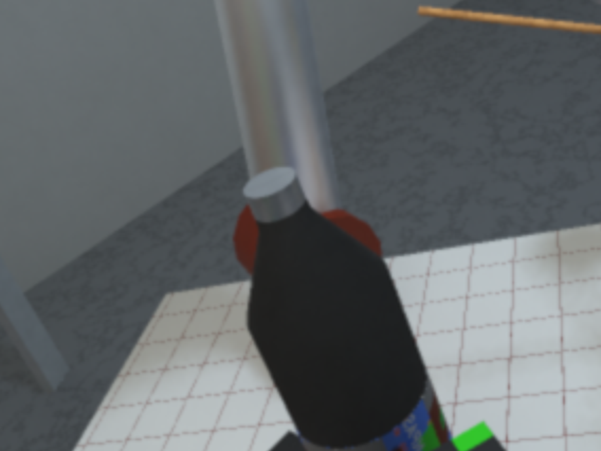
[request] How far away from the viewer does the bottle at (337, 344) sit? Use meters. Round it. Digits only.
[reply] 0.47
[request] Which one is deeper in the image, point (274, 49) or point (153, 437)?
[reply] point (153, 437)
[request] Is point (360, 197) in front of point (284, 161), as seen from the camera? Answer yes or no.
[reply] no
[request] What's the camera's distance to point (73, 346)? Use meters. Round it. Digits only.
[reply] 2.77
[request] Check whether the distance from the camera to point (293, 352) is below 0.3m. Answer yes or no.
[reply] no
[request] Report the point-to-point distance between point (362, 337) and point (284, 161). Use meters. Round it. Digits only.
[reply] 0.29
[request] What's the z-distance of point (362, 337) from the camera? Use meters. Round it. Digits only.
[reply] 0.47
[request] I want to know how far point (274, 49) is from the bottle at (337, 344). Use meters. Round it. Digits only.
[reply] 0.30
